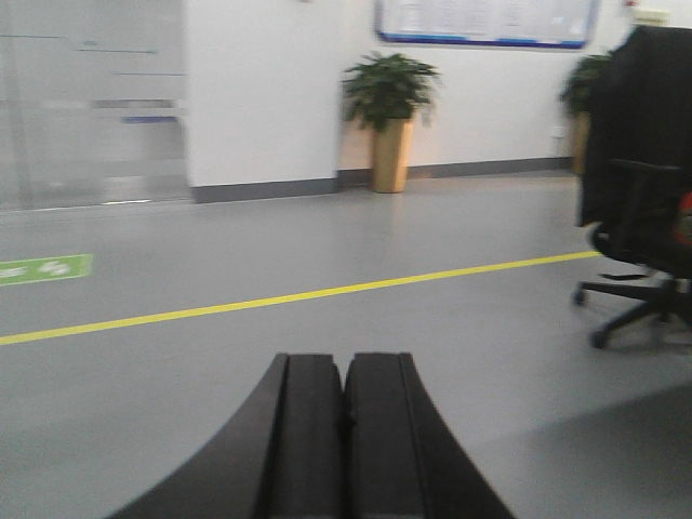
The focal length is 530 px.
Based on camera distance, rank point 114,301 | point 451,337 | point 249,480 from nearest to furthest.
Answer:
1. point 249,480
2. point 451,337
3. point 114,301

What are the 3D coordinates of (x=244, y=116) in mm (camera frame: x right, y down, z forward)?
(-638, -833, 3665)

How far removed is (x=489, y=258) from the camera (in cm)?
277.2

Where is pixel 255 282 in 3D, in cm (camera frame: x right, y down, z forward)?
(-37.8, 21.9, 245.8)

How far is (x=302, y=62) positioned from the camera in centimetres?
370.9

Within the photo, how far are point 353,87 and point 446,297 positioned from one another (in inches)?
88.04

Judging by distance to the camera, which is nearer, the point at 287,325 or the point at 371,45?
the point at 287,325

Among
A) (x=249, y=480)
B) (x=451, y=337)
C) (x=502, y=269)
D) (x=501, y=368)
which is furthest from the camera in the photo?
(x=502, y=269)

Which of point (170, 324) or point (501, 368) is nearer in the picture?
point (501, 368)

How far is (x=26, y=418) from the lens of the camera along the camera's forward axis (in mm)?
1544

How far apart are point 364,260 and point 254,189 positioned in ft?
4.584

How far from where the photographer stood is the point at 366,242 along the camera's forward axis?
2.965 metres

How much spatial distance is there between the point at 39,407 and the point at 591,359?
6.001 feet

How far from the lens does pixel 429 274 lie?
2569 mm

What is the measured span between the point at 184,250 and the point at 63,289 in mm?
633

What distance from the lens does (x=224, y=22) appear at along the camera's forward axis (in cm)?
344.3

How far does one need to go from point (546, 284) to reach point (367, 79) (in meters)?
2.154

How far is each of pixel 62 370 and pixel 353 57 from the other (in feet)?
10.124

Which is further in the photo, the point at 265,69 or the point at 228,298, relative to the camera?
the point at 265,69

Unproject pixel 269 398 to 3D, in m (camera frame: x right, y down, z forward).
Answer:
(-0.014, 0.034, 0.109)

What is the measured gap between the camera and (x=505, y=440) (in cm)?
149.1

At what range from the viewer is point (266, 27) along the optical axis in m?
3.549

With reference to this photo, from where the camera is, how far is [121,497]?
50.10 inches
